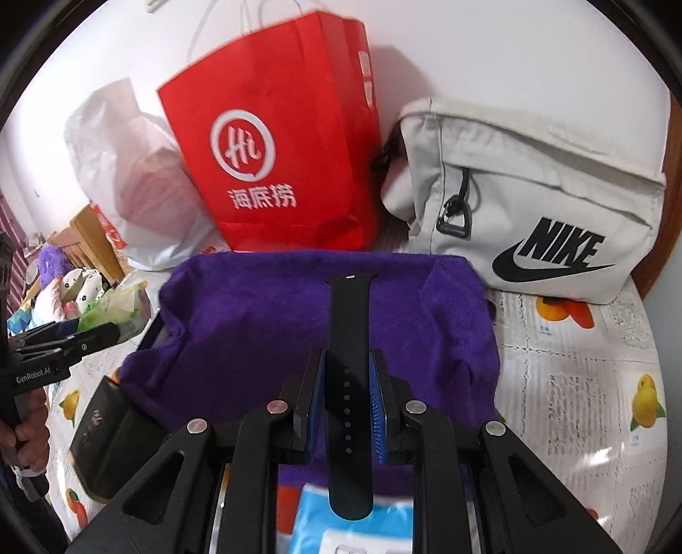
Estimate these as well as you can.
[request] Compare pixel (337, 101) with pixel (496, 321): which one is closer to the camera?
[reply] Pixel (337, 101)
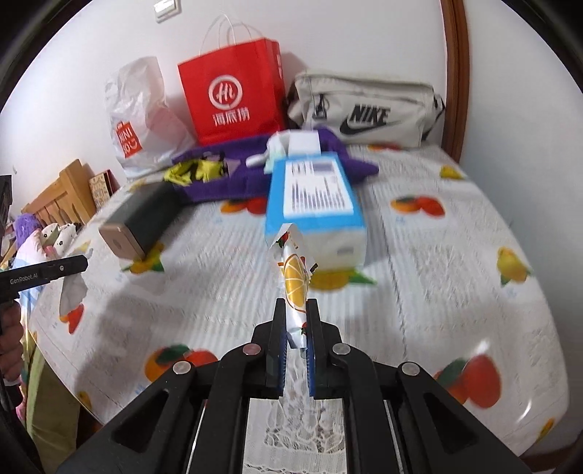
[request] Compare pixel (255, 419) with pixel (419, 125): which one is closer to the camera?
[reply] Pixel (255, 419)
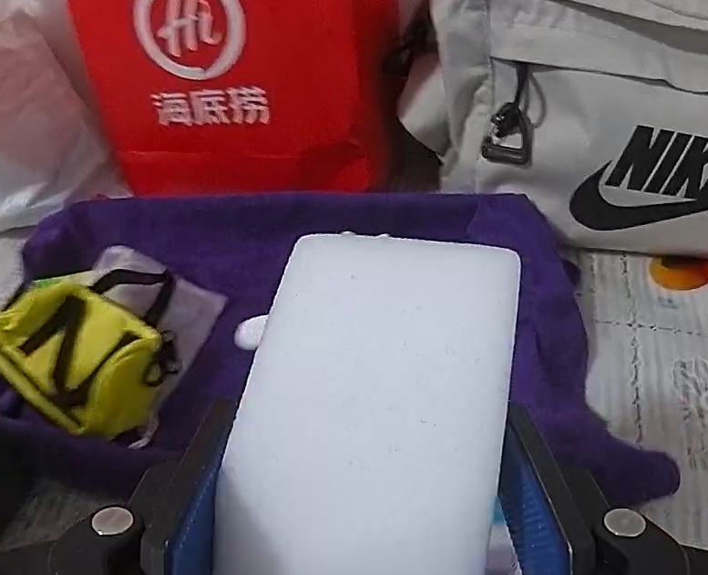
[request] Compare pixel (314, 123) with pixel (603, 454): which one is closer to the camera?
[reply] Pixel (603, 454)
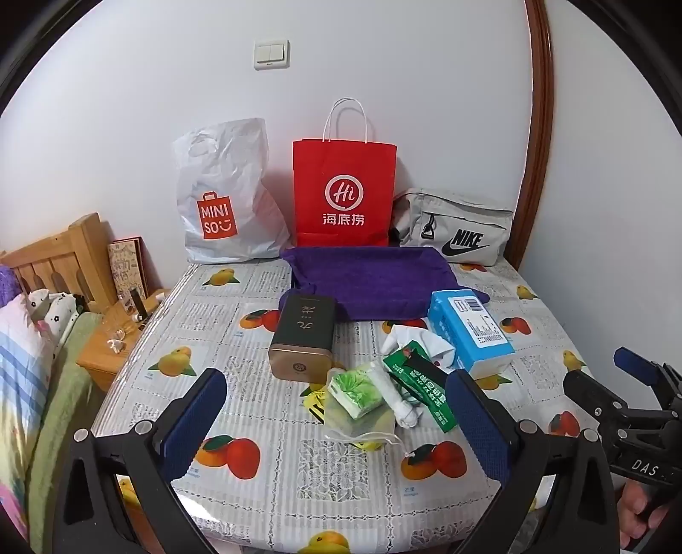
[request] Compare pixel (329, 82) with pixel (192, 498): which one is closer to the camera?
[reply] Pixel (192, 498)
